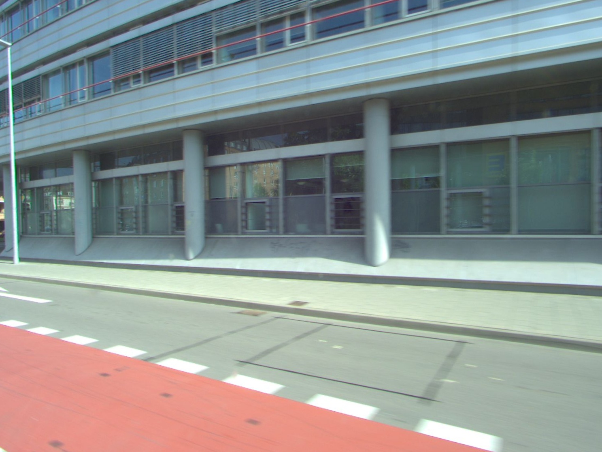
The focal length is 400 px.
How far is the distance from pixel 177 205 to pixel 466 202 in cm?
933

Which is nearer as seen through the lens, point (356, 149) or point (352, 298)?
point (352, 298)

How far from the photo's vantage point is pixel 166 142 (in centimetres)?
1404

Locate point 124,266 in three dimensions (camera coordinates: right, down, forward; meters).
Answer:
(-6.20, 1.37, 13.82)

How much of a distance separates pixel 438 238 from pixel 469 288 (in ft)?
4.73

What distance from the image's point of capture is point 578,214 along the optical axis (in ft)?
28.6

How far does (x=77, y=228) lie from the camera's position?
605 inches

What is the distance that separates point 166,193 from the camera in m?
14.4

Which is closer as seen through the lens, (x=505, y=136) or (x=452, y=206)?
(x=505, y=136)

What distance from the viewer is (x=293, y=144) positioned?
38.2 feet

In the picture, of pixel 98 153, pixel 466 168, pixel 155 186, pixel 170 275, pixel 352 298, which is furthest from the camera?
pixel 98 153

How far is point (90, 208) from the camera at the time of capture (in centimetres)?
1553

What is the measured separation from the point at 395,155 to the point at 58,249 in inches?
556

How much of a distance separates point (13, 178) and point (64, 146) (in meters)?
3.05

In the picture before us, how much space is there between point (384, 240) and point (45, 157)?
15.4 meters

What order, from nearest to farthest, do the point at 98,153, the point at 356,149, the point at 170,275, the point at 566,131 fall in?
1. the point at 566,131
2. the point at 356,149
3. the point at 170,275
4. the point at 98,153

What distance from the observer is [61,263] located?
50.1 ft

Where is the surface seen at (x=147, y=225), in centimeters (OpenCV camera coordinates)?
(-570, -1, 1465)

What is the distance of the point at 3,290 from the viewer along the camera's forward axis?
33.0 ft

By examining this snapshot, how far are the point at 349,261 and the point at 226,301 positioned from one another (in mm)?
3431

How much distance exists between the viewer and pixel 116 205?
603 inches

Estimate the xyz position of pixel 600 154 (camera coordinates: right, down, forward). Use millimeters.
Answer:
(6419, -1472, 8656)

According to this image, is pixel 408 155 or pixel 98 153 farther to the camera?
pixel 98 153
